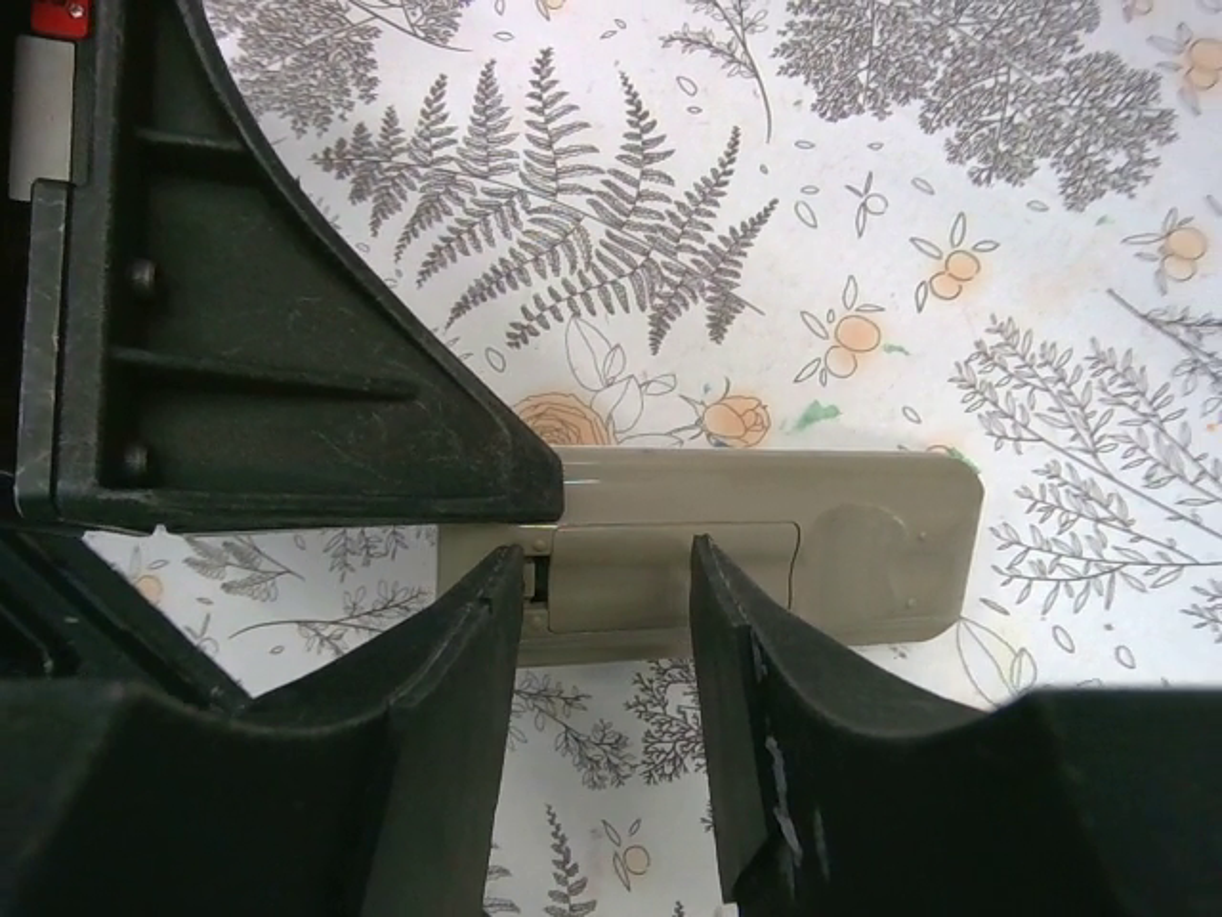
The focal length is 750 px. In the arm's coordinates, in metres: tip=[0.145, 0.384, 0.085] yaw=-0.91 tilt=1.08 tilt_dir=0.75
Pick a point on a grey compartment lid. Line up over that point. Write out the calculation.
Grey compartment lid: at (642, 572)
Where the gripper would land: (613, 567)
Error right in the picture ≈ 0.005 m
Error up in the picture ≈ -0.001 m
Picture right, in the arm's axes = (cos(yaw), sin(yaw)) = (cos(-0.91), sin(-0.91)) = (0.614, -0.790)
Picture up, in the arm's axes = (-sin(yaw), cos(yaw)) = (0.790, 0.614)
Move = error right × picture right + error up × picture up = 0.005 × (0.614, -0.790) + (-0.001) × (0.790, 0.614) = (0.002, -0.005) m
Goal = tip + move = (0.145, 0.384) + (0.002, -0.005) = (0.147, 0.379) m
Distance to move = √(0.002² + (-0.005)²) = 0.005 m
Lined up already (within 0.02 m)? 0.005 < 0.02, so yes
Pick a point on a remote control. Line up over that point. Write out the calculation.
Remote control: at (871, 556)
Where the gripper would land: (613, 567)
Error right in the picture ≈ 0.057 m
Error up in the picture ≈ 0.004 m
Picture right, in the arm's axes = (cos(yaw), sin(yaw)) = (cos(-0.91), sin(-0.91)) = (0.614, -0.790)
Picture up, in the arm's axes = (-sin(yaw), cos(yaw)) = (0.790, 0.614)
Move = error right × picture right + error up × picture up = 0.057 × (0.614, -0.790) + 0.004 × (0.790, 0.614) = (0.038, -0.043) m
Goal = tip + move = (0.145, 0.384) + (0.038, -0.043) = (0.183, 0.341) m
Distance to move = √(0.038² + (-0.043)²) = 0.057 m
Lined up already (within 0.02 m)? 0.057 ≥ 0.02, so no
